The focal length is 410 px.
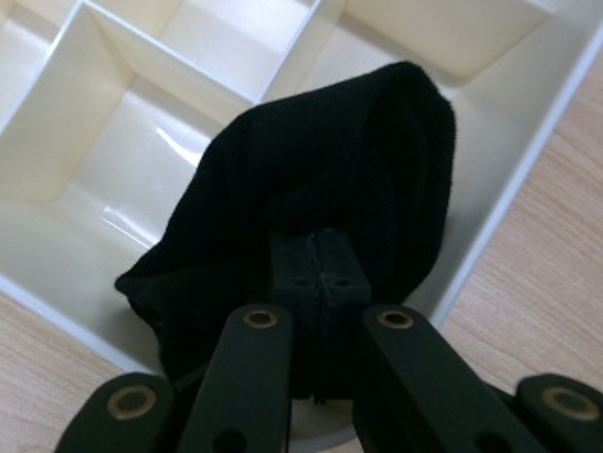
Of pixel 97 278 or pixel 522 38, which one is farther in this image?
pixel 522 38

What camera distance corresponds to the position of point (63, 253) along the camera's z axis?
110 mm

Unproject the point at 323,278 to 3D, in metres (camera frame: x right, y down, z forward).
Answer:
(0.004, 0.010, 0.080)

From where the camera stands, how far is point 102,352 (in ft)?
0.24

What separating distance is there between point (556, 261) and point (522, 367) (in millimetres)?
42

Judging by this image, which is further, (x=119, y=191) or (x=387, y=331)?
(x=119, y=191)

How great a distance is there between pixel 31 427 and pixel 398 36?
0.20 m

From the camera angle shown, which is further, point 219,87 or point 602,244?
point 602,244

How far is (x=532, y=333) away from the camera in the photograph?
163 millimetres

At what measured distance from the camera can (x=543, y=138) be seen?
0.09 m

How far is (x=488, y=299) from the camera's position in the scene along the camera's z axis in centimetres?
16.2

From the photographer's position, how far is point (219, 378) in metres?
0.06

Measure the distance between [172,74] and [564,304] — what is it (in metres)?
0.17

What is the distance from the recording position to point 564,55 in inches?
3.71

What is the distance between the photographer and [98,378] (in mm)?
150

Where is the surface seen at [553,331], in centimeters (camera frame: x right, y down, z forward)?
(9.5, 4.0, 16.3)

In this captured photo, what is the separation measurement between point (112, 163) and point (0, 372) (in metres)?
0.09
